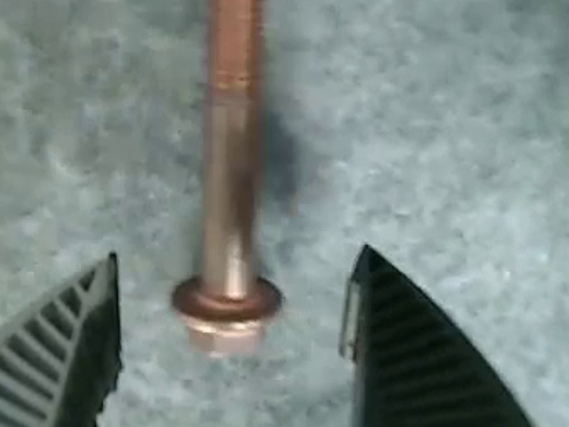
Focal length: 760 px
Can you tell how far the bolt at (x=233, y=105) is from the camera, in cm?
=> 13.2 cm
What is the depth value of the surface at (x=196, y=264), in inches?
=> 5.9 in
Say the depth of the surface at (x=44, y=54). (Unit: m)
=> 0.126 m
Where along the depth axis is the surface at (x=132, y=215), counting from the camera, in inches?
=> 5.6 in
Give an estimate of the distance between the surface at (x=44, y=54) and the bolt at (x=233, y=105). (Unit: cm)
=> 3.4 cm
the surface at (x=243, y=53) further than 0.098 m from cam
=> Yes
